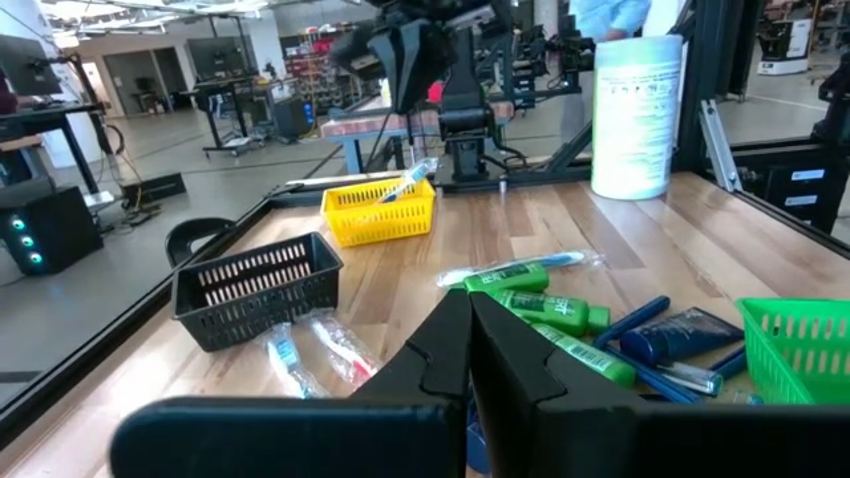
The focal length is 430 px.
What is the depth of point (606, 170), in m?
0.63
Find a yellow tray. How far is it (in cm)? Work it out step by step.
Location: (379, 211)
Endpoints: (326, 220), (434, 202)
Span in the image = √((434 − 326)² + (220 − 202)²) = 109 px
Real span ≈ 14.5 cm
Depth = focal length × real span / span in the image = 430 × 14.5 / 109 = 57.2 cm
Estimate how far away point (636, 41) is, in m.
0.54
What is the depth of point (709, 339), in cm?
32.3
